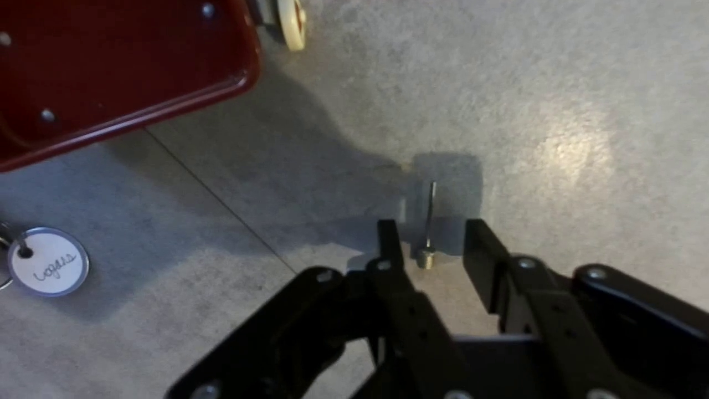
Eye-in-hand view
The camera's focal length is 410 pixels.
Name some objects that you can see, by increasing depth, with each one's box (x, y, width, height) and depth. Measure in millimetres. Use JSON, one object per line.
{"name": "red toy wagon", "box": [0, 0, 305, 171], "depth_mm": 130}
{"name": "metal inflation needle", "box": [417, 181, 19, 89], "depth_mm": 178}
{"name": "round white key tag", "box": [8, 227, 81, 69], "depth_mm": 182}

